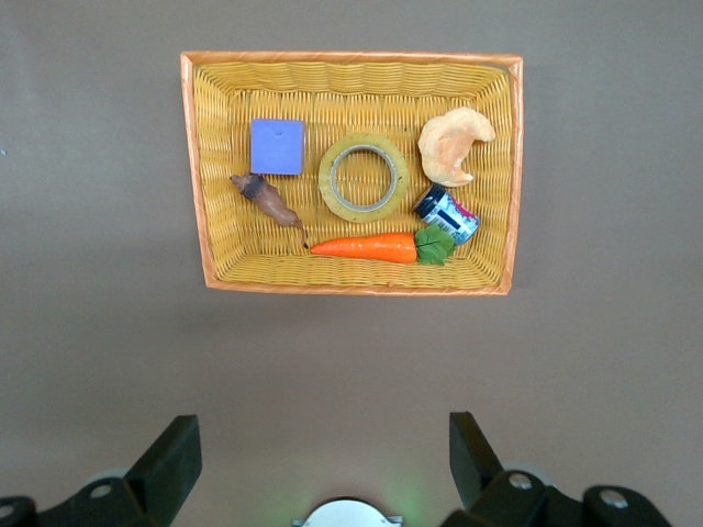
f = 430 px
Operator: How far away does the tape @ (330, 180) sit from the point where this was shot? I need it in centimeters. Roughly is fine. Answer in a sentence.
Robot: From where the picture was taken, the tape @ (330, 180) is about 52 centimeters away.
Operator: How far away does the tray @ (353, 57) sit from the point where this was shot? I need it in centimeters. Roughly is fine. Answer in a sentence.
Robot: From where the picture was taken, the tray @ (353, 57) is about 48 centimeters away.
Operator: How far away does pixel (76, 120) sit from the point where this was shot? I need it in centimeters. Roughly is fine. Answer in a sentence.
Robot: From where the picture was taken, pixel (76, 120) is about 56 centimeters away.
Operator: How far away does pixel (152, 298) sit from the point where this was shot? I need it in centimeters. Roughly is fine. Answer in a sentence.
Robot: From where the picture was taken, pixel (152, 298) is about 61 centimeters away.
Operator: How far away does pixel (577, 88) sit from the point where this was shot? I need it in centimeters. Roughly is fine. Answer in a sentence.
Robot: From where the picture was taken, pixel (577, 88) is about 53 centimeters away.
Operator: How far away does pixel (578, 114) sit from the point where this was shot? I need it in centimeters. Roughly is fine. Answer in a sentence.
Robot: From where the picture was taken, pixel (578, 114) is about 54 centimeters away.
Operator: Is pixel (581, 396) nearer to the camera than pixel (613, 37), or the other way round? Answer in a sentence.
Robot: Of pixel (613, 37) and pixel (581, 396), the camera is closer to pixel (613, 37).
Operator: how far away is pixel (37, 430) from the camera in this shot
I need it in centimeters. Roughly is fine. Answer in a sentence.
Robot: The range from the camera to pixel (37, 430) is 66 centimeters.
